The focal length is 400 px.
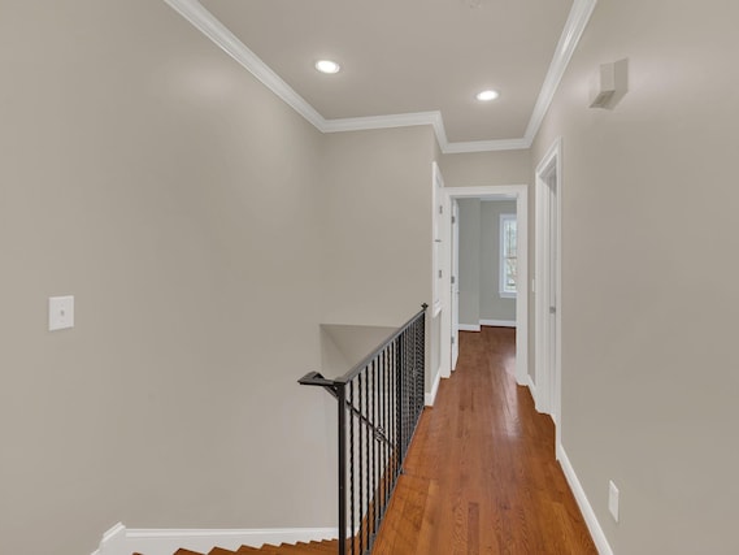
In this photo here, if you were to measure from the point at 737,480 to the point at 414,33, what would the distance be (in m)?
2.37

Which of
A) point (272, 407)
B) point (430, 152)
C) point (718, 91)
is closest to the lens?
point (718, 91)

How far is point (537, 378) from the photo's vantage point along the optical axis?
3714 millimetres

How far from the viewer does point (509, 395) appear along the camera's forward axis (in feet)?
13.2

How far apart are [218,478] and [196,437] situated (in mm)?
375

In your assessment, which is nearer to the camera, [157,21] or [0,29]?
[0,29]

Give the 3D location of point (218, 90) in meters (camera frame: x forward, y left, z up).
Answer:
(2.31, 0.87, 1.08)

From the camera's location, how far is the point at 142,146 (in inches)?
70.1

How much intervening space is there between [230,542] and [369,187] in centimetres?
291

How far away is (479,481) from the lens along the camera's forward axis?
2.44 meters

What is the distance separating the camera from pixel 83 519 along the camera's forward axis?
61.5 inches

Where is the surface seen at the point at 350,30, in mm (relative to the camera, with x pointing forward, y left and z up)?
(2259, 111, 1397)

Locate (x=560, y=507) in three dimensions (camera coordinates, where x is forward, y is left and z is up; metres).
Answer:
(2.17, -1.04, -1.25)

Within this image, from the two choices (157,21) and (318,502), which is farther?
(318,502)

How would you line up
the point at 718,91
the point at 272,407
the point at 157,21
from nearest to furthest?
the point at 718,91 → the point at 157,21 → the point at 272,407

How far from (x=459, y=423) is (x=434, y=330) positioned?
0.97 meters

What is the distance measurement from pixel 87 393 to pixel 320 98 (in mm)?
2616

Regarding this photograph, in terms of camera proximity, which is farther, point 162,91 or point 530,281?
point 530,281

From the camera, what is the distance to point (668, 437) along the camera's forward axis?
1217 mm

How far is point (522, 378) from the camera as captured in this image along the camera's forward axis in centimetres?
438

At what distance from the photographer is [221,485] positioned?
2.39 metres

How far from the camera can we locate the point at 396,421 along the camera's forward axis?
250cm

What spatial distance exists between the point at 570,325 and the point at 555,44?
166cm
